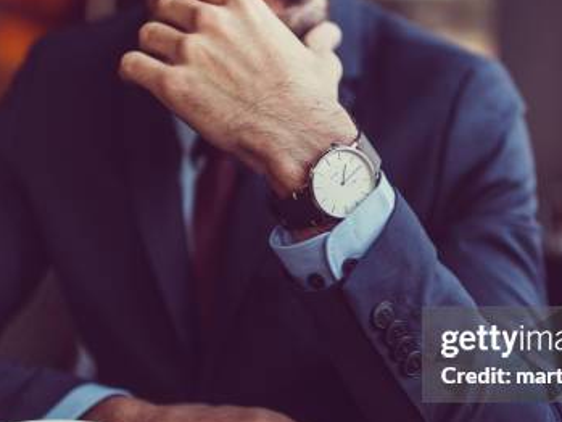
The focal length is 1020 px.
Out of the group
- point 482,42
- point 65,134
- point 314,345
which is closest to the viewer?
point 314,345

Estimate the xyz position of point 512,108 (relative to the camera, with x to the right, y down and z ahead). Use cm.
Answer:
(28, -12, 123)

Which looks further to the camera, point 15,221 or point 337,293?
point 15,221

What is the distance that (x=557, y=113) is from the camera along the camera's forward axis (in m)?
6.04

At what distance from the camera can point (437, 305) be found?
860 mm

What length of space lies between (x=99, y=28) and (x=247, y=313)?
513mm

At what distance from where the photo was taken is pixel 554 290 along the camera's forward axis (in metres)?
2.00

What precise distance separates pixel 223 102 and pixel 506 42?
5449mm

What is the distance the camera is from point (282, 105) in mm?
897

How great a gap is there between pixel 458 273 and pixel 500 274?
0.14 ft

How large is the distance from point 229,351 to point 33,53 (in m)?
0.56

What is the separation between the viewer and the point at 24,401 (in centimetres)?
99

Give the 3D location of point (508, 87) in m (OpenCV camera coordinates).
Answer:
(0.28, -0.15, 1.25)

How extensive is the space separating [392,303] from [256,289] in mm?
336

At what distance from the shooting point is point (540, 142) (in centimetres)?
603

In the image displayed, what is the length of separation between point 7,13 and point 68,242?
6350mm

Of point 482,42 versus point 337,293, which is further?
point 482,42

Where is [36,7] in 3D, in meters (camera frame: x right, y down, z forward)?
(-1.68, -1.40, 7.17)

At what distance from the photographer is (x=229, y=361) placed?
117cm

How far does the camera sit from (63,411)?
98cm

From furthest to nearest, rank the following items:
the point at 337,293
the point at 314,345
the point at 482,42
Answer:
the point at 482,42 > the point at 314,345 > the point at 337,293

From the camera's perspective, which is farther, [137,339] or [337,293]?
[137,339]

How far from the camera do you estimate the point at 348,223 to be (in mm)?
842
